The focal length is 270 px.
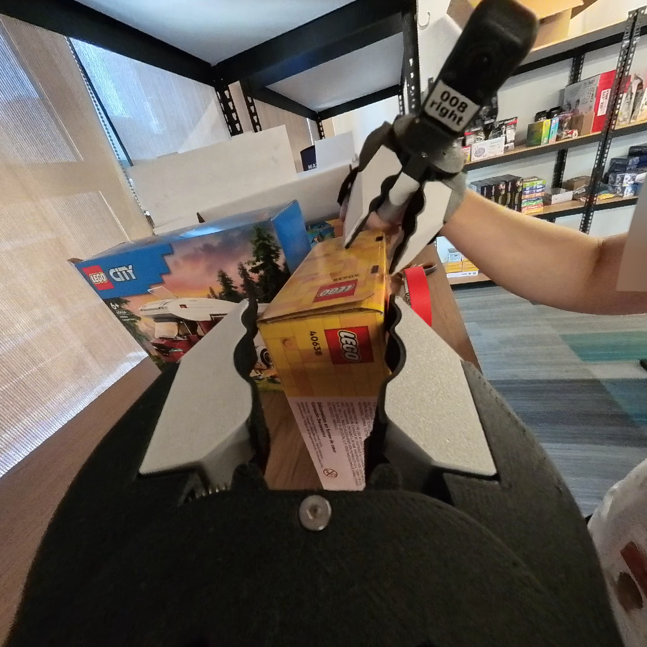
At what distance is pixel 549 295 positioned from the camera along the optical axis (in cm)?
35.0

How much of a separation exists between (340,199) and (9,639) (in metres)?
0.321

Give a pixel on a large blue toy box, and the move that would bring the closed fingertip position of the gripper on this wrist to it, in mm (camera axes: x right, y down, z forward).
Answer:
[196, 266], offset (-130, -44, 126)

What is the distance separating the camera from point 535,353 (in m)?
1.884

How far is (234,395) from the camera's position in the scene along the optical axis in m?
0.079

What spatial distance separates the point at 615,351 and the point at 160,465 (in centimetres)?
255.2

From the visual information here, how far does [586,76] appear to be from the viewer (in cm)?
228.5

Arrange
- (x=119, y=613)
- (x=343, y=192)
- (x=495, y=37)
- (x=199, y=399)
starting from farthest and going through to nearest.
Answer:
(x=343, y=192) → (x=495, y=37) → (x=199, y=399) → (x=119, y=613)

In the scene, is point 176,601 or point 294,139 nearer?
point 176,601

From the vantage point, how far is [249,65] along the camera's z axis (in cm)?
83.5

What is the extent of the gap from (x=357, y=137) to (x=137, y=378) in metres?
3.158

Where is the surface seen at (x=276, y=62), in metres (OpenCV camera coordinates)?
(-0.143, -0.788, 0.820)

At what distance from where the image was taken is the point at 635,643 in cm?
24.7

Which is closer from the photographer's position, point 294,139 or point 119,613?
point 119,613

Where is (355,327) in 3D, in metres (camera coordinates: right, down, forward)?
(0.014, 0.002, 0.119)

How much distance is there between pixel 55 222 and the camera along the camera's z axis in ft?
1.544

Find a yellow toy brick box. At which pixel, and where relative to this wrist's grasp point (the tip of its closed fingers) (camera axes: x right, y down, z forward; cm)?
[336,290], offset (0.7, -0.2, -1.8)

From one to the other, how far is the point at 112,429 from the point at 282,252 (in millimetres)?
205

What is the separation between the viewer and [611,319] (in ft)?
6.584
